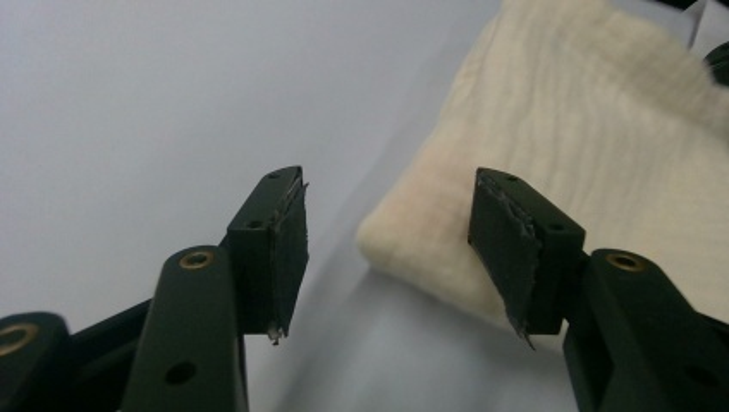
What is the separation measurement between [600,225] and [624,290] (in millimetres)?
79

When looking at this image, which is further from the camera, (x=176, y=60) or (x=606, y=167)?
(x=176, y=60)

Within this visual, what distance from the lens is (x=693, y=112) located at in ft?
0.523

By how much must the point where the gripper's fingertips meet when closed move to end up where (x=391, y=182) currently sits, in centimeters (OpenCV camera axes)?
(0.1, -1.2, 4.3)

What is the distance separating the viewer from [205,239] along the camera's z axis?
141mm

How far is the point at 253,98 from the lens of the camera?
175 millimetres

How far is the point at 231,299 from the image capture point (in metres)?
0.064

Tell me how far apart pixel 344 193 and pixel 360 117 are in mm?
41

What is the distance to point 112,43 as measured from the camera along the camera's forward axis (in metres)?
0.190

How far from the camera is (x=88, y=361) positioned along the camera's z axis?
63 millimetres

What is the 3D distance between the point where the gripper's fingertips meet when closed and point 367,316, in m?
0.041

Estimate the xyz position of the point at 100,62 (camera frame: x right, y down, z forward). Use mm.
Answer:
(-131, -71, 183)

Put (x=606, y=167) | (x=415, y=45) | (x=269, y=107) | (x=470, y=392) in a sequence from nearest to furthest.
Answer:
1. (x=470, y=392)
2. (x=606, y=167)
3. (x=269, y=107)
4. (x=415, y=45)

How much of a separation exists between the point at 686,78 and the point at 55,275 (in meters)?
0.262

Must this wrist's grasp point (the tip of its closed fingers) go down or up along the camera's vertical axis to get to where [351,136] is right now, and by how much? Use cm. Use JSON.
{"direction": "up", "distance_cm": 3.3}

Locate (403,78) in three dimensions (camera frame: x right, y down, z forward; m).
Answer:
(0.019, -0.064, 0.185)

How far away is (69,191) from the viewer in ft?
0.488

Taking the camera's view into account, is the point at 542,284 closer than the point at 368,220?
Yes

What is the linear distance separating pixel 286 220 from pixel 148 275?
0.255ft

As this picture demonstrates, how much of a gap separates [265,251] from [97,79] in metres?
0.163

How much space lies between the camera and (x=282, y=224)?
0.278ft

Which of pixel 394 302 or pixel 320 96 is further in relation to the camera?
pixel 320 96

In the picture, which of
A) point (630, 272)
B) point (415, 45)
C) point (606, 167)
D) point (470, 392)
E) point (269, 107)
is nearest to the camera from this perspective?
point (630, 272)

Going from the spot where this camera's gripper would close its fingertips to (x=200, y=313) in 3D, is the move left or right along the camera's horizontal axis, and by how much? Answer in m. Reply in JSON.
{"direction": "left", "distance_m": 0.037}

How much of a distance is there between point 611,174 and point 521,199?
0.081 meters

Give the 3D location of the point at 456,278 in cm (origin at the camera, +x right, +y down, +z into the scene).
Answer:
(2.7, 2.1, 10.9)

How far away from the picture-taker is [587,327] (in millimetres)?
70
